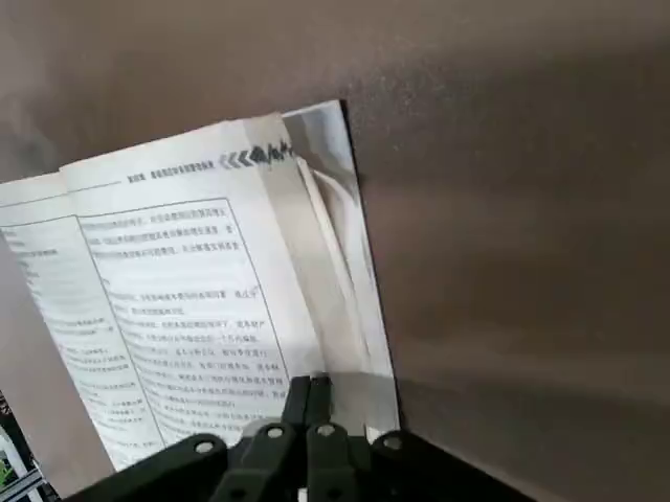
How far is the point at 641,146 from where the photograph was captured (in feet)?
0.255

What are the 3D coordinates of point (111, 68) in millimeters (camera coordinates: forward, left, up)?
(187, 105, 86)

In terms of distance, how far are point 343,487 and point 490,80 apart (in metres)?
0.091

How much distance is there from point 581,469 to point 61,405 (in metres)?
0.699

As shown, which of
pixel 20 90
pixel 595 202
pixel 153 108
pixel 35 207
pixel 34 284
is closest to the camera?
pixel 595 202

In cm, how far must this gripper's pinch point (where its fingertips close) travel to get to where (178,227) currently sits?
8.4

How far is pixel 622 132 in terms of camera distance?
0.258 feet

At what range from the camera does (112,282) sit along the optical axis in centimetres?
20.0

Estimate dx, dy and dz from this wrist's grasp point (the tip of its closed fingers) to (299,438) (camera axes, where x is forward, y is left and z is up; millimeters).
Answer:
(-40, 2, 1)

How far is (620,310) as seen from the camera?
0.090m

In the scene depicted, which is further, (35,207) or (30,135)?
(30,135)

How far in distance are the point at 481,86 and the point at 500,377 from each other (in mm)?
78

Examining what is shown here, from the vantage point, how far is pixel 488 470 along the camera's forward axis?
12.9 centimetres

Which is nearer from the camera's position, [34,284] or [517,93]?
[517,93]

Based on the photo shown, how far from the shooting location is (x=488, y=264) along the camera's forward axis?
0.105 meters

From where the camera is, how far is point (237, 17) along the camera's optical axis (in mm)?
129

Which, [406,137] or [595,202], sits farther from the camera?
[406,137]

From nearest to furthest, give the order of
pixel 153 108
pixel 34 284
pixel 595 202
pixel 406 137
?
pixel 595 202, pixel 406 137, pixel 153 108, pixel 34 284

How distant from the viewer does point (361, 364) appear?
141 millimetres

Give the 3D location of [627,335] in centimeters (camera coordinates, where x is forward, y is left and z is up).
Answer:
(9.0, -6.5, -1.9)

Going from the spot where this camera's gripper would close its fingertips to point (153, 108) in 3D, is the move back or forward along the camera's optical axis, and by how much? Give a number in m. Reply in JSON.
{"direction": "forward", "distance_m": 0.021}

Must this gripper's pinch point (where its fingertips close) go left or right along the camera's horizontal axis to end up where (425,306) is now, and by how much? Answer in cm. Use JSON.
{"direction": "right", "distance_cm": 3.5}

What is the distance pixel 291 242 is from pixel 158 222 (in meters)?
0.063

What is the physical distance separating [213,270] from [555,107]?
0.416ft

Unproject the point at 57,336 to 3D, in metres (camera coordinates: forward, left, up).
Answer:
(0.258, 0.179, -0.054)

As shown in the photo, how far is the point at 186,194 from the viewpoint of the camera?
151 mm

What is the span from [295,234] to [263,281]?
0.026 metres
